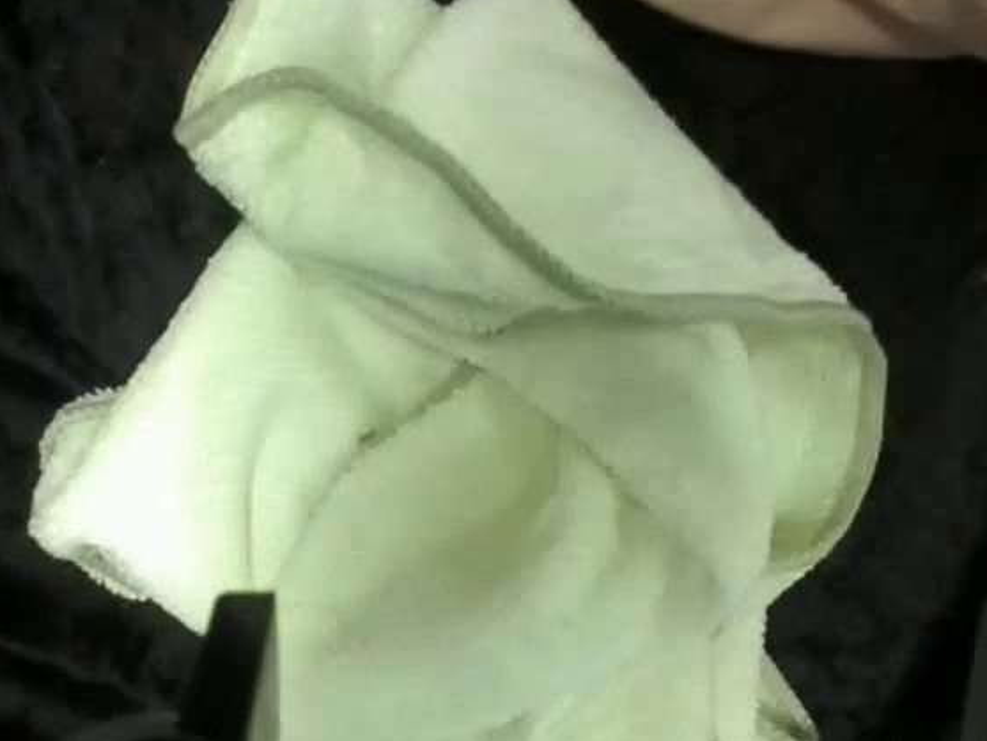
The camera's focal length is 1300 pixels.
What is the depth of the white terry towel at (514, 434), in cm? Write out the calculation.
Physical size ~ 14.7 cm
Endpoints: (188, 300), (816, 558)
Size in pixels = sqrt((816 - 188)**2 + (558 - 300)**2) = 679 px
Depth = focal length * physical size / size in pixels = 1300 * 14.7 / 679 = 28.1 cm
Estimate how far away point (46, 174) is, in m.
0.283
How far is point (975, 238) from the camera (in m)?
0.296
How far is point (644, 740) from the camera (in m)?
0.279
